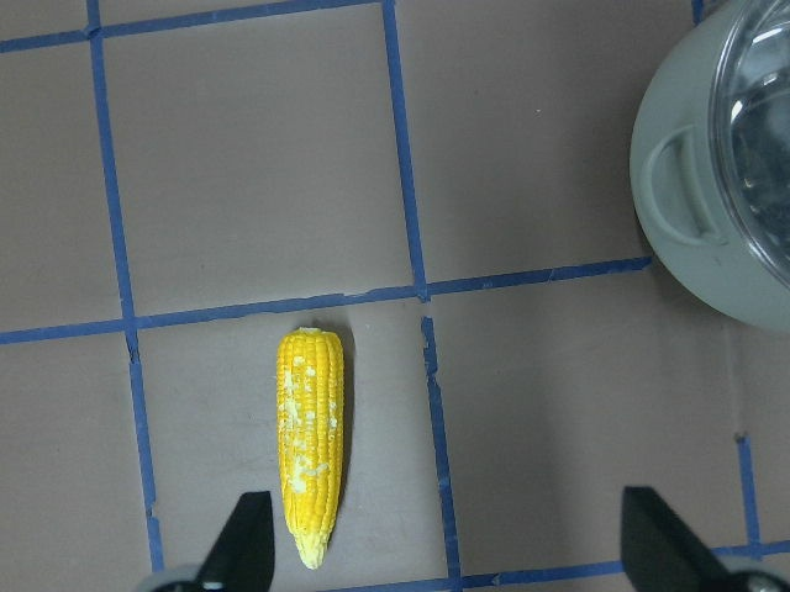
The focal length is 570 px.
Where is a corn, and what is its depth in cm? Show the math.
Pixel: (311, 352)
Edge pixels: (309, 328), (309, 567)
Span in pixels = 567 - 328 = 239 px
Actual span ~ 18.3 cm
Distance from the camera = focal length * actual span / span in pixels = 570 * 18.3 / 239 = 43.6 cm
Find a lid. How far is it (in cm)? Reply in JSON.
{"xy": [749, 99], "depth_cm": 40.6}
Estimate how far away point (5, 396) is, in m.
0.47
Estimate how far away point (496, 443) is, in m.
0.46
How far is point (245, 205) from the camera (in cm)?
46.2
